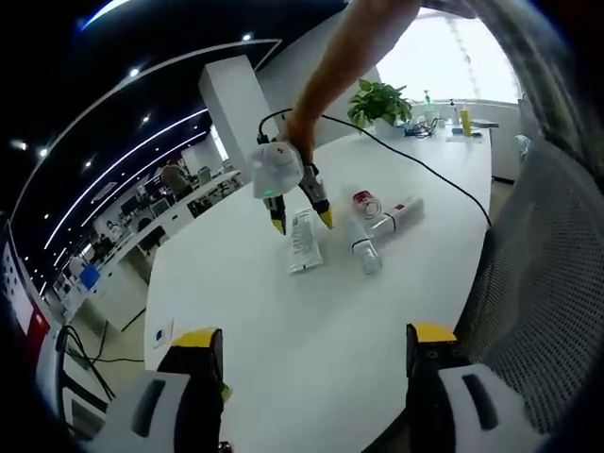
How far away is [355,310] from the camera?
0.727 ft

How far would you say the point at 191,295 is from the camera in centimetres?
36.8

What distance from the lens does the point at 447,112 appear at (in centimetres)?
138.8

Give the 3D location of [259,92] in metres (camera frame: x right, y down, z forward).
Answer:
(-0.775, -2.170, 2.292)

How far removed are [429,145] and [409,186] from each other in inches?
16.21

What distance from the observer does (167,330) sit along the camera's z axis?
295 mm

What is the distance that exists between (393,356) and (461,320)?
85mm

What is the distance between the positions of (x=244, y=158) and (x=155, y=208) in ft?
7.760

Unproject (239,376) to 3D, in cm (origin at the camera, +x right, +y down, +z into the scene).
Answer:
(-8.8, 16.7, 18.9)

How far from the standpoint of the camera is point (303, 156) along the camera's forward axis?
0.300 meters

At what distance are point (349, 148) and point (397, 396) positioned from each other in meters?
1.055

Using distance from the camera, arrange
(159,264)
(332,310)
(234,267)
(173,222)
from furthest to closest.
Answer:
(173,222)
(159,264)
(234,267)
(332,310)

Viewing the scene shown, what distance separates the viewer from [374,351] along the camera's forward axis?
17.0cm

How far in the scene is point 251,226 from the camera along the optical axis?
0.548 metres

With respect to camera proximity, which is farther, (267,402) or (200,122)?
(200,122)

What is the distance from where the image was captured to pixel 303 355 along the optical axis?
0.194 m

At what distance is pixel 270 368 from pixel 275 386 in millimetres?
25

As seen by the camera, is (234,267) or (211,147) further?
(211,147)

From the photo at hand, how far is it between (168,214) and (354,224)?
8.445 ft

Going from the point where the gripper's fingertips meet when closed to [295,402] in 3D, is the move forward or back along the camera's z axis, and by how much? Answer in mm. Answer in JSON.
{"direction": "forward", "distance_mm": 24}

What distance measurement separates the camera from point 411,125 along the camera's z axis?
0.851 meters

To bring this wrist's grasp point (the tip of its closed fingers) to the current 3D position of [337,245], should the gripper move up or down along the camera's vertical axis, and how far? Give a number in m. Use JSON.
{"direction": "up", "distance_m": 0.038}

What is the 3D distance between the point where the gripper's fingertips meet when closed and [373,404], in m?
0.113

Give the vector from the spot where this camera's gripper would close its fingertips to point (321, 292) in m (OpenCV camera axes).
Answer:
(0.016, 0.022, 0.140)

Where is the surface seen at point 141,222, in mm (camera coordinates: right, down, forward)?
(-2844, -274, 2417)

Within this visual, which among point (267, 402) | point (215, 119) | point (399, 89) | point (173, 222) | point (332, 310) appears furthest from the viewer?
point (215, 119)

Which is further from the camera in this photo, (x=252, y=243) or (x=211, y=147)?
(x=211, y=147)
